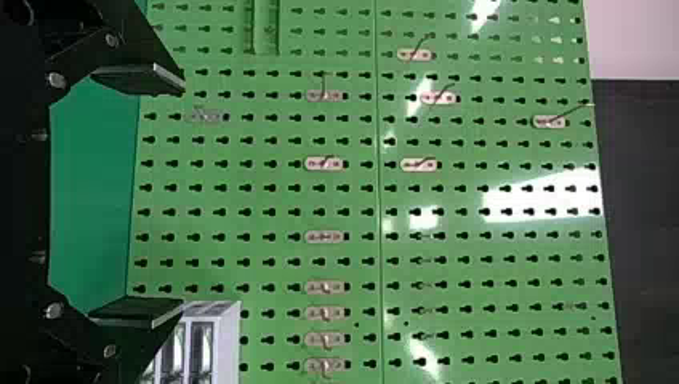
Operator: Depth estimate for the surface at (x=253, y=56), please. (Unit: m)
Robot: 0.744 metres
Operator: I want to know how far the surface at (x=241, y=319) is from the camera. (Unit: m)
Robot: 0.670 metres
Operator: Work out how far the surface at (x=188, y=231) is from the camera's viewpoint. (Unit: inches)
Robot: 27.1 inches
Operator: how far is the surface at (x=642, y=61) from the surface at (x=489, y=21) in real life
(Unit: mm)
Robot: 516 millimetres
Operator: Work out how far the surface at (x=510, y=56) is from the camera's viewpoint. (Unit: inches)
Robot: 30.8 inches
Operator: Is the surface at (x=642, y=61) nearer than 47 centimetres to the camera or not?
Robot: No
